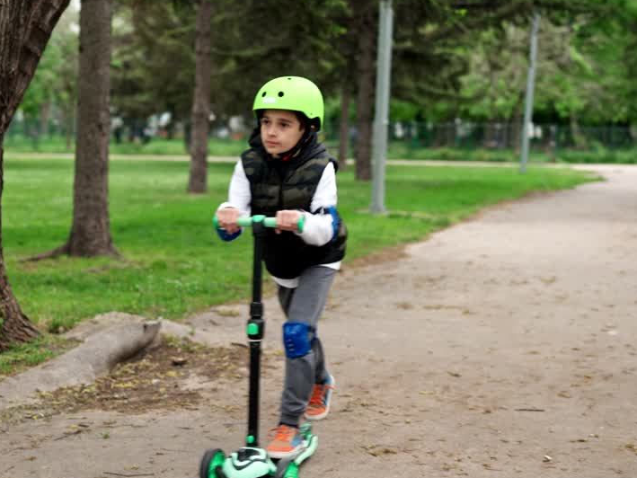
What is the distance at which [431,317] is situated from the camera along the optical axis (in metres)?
9.08

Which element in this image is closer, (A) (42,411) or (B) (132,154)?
(A) (42,411)

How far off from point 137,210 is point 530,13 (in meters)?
10.5

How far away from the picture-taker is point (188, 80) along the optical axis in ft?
151

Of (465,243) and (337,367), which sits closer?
(337,367)

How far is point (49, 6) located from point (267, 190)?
2.89m

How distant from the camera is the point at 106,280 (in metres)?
10.5

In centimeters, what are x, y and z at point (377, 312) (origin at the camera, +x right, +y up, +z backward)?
(53, -66, -930)

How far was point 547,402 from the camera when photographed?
6.20 meters

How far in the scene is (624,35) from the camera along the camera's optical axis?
2277 inches

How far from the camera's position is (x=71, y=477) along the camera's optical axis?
15.2 ft

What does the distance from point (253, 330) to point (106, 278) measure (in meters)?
6.40

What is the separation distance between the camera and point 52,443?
517cm

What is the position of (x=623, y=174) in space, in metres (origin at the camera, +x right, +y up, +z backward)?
(11.96, 2.52, -41.26)

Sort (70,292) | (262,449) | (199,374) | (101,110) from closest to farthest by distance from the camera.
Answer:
(262,449) < (199,374) < (70,292) < (101,110)

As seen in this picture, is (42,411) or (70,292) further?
(70,292)

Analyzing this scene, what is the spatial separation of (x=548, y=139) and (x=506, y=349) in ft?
181

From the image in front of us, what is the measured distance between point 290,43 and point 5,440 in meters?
23.3

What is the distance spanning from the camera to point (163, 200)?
22.2 m

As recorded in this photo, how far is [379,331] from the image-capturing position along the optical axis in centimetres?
838

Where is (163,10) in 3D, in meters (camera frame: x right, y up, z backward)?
(-5.76, 8.46, -38.15)

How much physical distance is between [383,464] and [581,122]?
6266 cm

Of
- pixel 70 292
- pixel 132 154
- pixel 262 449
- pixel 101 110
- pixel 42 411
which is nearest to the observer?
pixel 262 449
